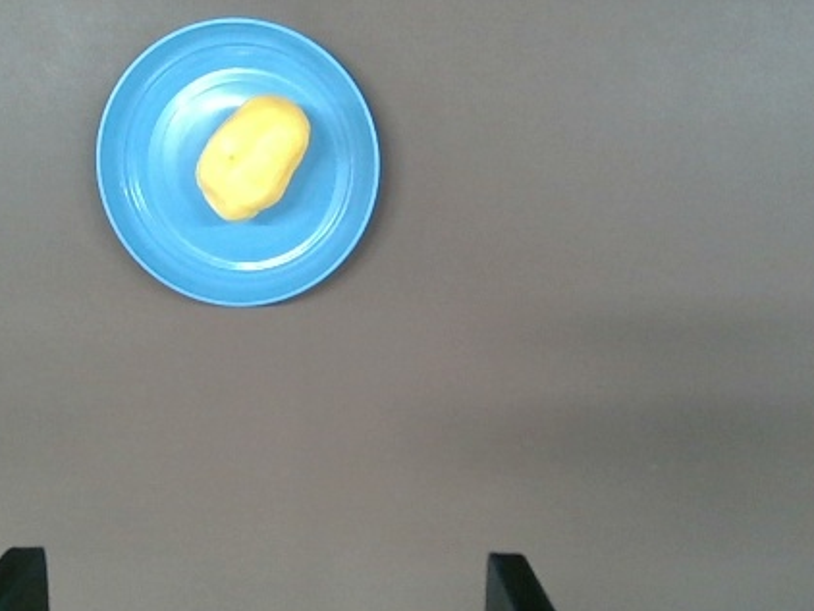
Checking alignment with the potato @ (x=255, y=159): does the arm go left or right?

Left for the potato @ (x=255, y=159).

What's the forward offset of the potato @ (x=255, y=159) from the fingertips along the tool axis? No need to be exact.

Roughly 34 cm.

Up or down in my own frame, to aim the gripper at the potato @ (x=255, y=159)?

Shift up.

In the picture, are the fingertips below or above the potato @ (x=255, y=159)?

The fingertips appear below the potato @ (x=255, y=159) in the picture.

